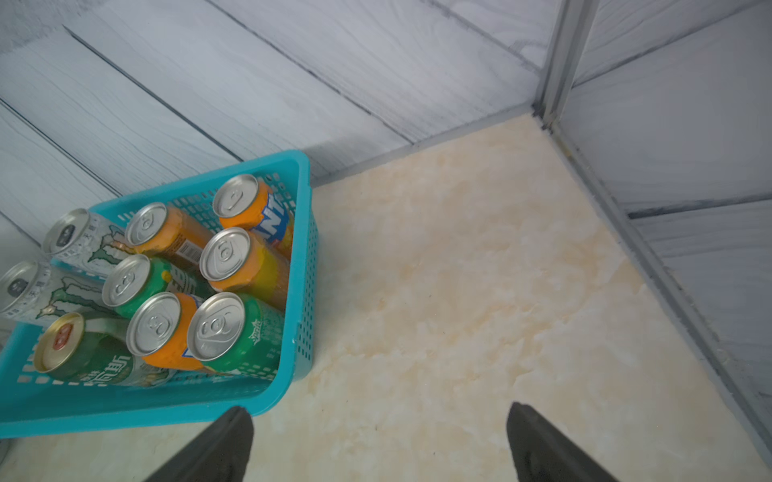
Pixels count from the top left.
Question: left or right to line up w/ the teal basket at (304, 271)?
Answer: left

Question: depth of the teal basket at (304, 271)
Answer: 25.4 cm

